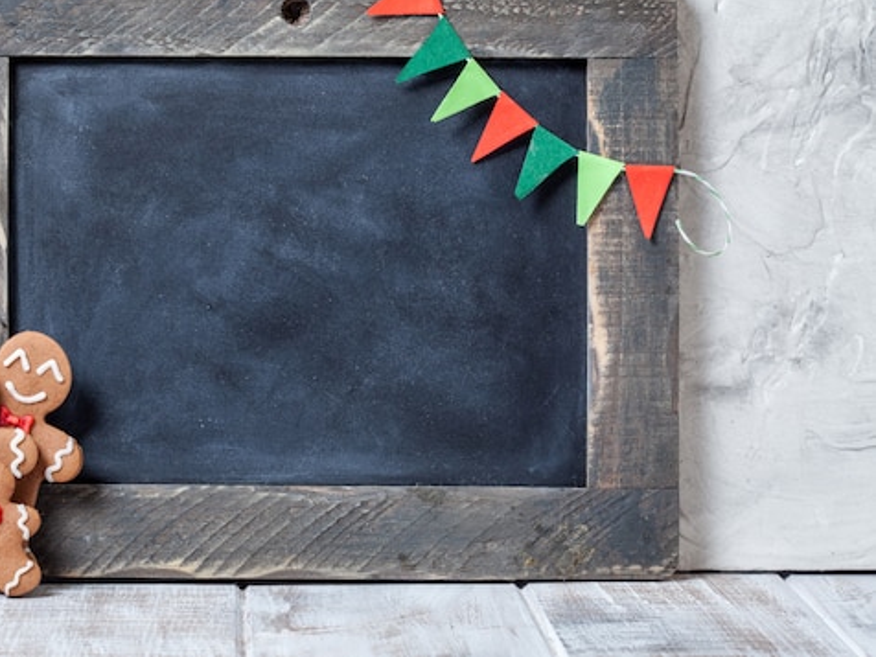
Prompt: Tell me the distance between the chalkboard at <310, 265> and the bunting garland at <519, 120>. Report lengths in centimeters. Number only.
Response: 12

Prompt: Guess how far the bunting garland at <519, 120> is from the lens. Report lengths in centimeters. Number only.
Response: 98

Prompt: From where this photo was taken, how far away is the weathered wood frame at <334, 28>, in centimeters? Number only.
Response: 98

Prompt: Would the chalkboard at <310, 265> be more than 200 centimeters from the camera in this shot? True or false?
Response: false

Prompt: The surface at <516, 175> is how far from the camera, in centimeters? Number only.
Response: 99

